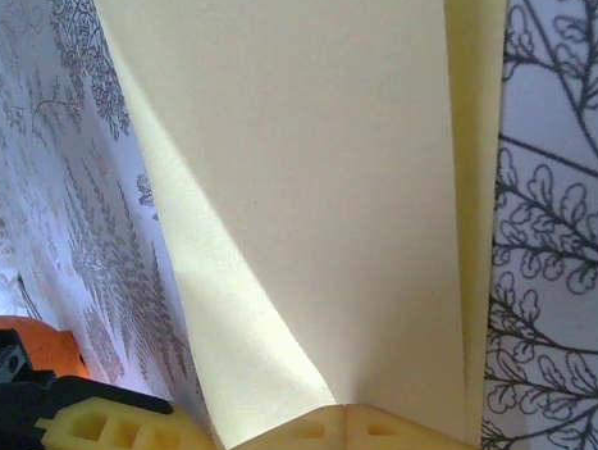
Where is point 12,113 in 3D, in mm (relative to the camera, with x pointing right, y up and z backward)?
(-175, 68, -322)

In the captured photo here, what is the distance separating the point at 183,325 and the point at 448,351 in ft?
0.37

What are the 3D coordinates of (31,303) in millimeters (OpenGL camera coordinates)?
(-310, -91, -603)

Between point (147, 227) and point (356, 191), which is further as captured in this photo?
point (147, 227)

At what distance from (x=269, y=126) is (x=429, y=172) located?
3.5 cm

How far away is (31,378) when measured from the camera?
0.662 ft

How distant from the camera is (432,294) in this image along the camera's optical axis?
6.7cm

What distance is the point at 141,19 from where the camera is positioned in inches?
4.59

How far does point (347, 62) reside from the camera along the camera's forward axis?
0.07 meters

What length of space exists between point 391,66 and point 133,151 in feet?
0.36

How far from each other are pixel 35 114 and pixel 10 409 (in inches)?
6.30

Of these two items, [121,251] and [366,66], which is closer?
[366,66]

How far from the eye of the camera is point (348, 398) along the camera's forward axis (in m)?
0.09

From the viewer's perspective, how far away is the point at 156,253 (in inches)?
6.45

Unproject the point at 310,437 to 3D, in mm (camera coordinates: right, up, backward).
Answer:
(2, -33, -76)

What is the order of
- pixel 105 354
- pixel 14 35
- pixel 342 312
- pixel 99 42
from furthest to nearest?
1. pixel 105 354
2. pixel 14 35
3. pixel 99 42
4. pixel 342 312

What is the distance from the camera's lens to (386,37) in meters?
0.06

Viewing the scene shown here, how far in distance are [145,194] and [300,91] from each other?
9.3cm

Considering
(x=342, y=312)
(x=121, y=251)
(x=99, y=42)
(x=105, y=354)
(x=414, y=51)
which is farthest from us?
(x=105, y=354)

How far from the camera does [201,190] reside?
0.382 feet

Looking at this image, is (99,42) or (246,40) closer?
(246,40)

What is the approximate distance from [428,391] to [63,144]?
207 mm

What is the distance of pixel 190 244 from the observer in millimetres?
131
